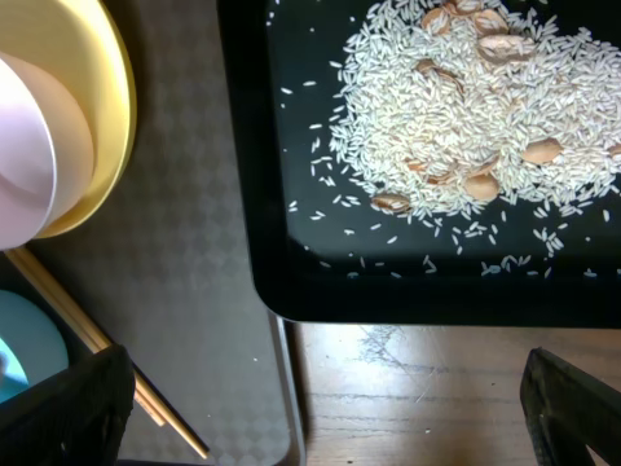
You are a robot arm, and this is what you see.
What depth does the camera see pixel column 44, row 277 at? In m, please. about 0.310 meters
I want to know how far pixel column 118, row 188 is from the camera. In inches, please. about 11.0 inches
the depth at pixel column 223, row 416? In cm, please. about 31.4 centimeters
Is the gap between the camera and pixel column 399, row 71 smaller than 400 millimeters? yes
